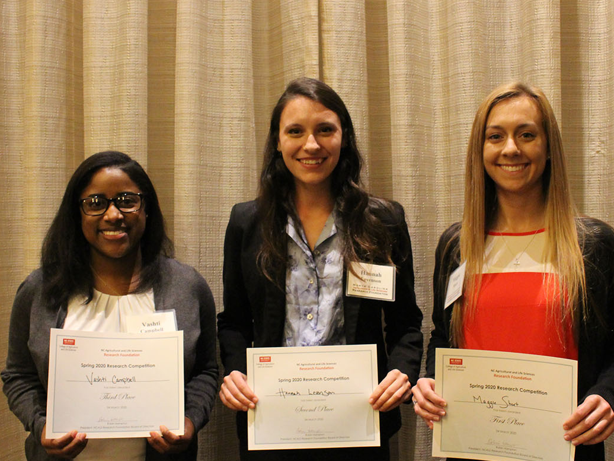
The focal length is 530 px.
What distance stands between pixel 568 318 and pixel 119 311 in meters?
1.18

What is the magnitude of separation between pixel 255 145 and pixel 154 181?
42 cm

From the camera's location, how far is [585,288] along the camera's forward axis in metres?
1.29

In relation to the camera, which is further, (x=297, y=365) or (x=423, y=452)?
(x=423, y=452)

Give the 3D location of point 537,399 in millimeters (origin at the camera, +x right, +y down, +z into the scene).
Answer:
(548, 401, 1229)

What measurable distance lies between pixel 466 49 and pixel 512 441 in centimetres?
136

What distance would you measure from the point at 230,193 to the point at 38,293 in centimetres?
75

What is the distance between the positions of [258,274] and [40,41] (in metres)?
1.21

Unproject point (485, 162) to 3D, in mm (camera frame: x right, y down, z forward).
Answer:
(487, -186, 1418)

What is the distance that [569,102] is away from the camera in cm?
197

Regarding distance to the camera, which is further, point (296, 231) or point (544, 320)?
point (296, 231)

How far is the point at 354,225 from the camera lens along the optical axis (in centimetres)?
154

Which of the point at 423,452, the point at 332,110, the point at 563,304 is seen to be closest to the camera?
the point at 563,304

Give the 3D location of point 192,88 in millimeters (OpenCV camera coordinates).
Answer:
(-411, -514, 1927)

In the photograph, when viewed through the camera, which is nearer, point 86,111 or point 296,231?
point 296,231

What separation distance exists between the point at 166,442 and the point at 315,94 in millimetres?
1015

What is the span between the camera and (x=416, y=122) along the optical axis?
1.96 m

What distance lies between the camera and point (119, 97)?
1950 mm

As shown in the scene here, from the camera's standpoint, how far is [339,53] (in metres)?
1.93

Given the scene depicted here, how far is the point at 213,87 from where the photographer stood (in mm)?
1985

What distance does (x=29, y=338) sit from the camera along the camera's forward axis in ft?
4.62

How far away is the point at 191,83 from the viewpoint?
1.93 meters

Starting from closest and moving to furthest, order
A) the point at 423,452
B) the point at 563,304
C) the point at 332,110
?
the point at 563,304 → the point at 332,110 → the point at 423,452
